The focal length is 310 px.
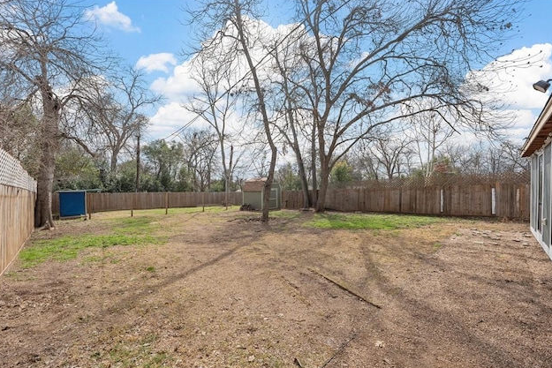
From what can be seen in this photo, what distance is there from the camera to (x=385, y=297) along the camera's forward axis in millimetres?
3482

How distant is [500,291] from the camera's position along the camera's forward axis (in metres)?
3.59

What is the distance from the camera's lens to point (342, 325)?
112 inches

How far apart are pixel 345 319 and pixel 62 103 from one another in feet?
20.4

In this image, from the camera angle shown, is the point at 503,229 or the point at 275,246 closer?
the point at 275,246

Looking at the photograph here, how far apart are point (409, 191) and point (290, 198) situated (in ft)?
25.4

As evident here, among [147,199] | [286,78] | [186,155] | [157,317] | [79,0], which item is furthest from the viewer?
[186,155]

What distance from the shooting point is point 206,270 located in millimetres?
4700

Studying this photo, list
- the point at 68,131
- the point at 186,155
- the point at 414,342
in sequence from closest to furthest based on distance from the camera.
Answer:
the point at 414,342 → the point at 68,131 → the point at 186,155

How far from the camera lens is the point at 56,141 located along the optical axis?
6.91m

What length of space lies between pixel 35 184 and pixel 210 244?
6967 mm

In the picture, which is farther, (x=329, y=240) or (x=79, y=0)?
(x=329, y=240)

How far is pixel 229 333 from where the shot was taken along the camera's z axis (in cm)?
267

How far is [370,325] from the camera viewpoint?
2.82 metres

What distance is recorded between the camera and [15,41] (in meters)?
3.61

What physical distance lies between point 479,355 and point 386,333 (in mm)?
668

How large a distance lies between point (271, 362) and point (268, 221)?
9088 millimetres

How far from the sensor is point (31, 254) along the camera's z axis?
5.72m

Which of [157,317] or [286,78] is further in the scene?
[286,78]

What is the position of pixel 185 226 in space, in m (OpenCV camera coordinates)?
(-2.94, 1.37, 10.16)

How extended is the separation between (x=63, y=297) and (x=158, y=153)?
27849 millimetres

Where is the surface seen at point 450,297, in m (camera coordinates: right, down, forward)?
(1.93, 1.26, 3.44)

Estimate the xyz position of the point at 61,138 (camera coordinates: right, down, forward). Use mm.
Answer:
(-4918, -1033, 7229)
